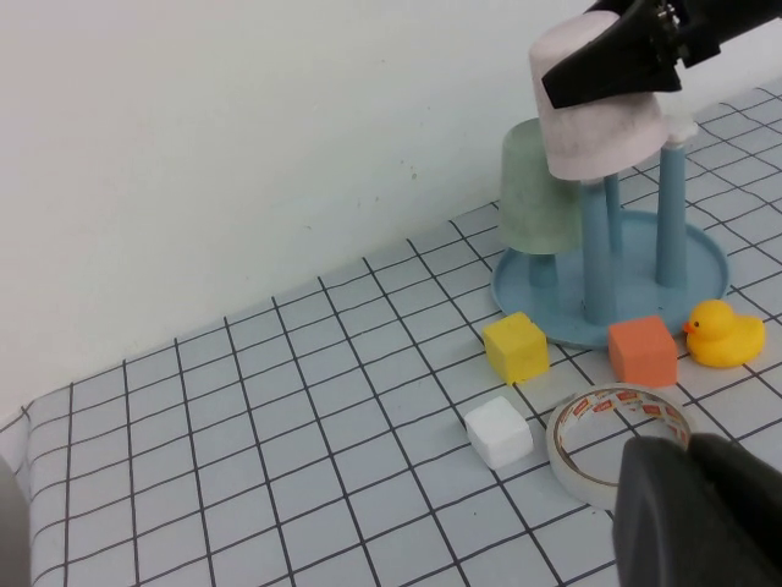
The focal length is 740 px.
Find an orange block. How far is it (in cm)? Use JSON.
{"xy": [642, 347], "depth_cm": 49.8}
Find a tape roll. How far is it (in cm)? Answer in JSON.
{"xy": [604, 398], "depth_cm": 50.1}
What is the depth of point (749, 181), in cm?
69.4
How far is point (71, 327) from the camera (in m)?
0.622
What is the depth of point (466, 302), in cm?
63.0
